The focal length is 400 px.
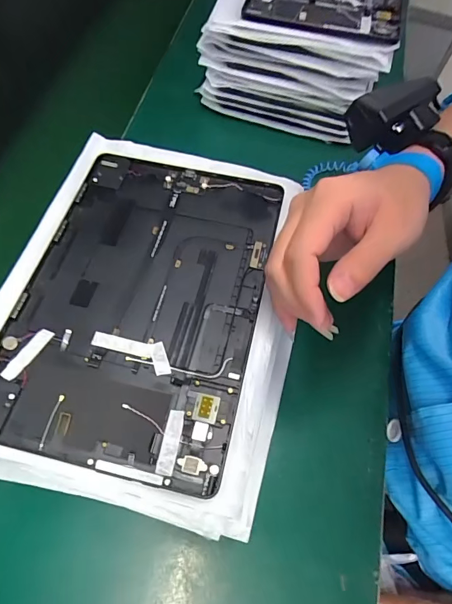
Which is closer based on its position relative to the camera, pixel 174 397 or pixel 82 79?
pixel 174 397

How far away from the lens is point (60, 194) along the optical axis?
33.3 cm

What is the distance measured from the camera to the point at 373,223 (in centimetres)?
24.2

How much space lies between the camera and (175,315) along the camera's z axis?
28.5 cm

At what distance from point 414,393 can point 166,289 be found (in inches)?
7.98

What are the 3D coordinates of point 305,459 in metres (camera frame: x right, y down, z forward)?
(0.064, 0.132, 0.322)

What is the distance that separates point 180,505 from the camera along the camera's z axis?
0.22 m

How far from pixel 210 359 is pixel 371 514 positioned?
187 millimetres

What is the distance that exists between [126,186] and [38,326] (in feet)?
0.48

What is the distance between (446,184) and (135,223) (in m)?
0.23

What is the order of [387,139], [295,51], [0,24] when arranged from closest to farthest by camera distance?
[387,139] → [295,51] → [0,24]

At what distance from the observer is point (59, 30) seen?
3.531ft

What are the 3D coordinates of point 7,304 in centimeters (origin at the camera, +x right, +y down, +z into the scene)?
(-15.6, 0.3, 27.9)

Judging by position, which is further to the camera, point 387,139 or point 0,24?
point 0,24

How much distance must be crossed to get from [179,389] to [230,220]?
15.1 cm

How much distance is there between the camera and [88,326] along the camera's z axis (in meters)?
0.27

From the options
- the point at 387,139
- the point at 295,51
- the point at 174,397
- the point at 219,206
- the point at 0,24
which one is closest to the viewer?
the point at 174,397

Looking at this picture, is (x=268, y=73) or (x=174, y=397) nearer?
(x=174, y=397)

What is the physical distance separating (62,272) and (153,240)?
7.4cm

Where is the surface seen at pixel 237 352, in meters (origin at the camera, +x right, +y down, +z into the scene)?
(0.007, 0.036, 0.271)

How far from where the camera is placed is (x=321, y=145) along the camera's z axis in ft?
1.74

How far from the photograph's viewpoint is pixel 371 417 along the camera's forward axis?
0.35 metres

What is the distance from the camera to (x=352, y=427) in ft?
1.12
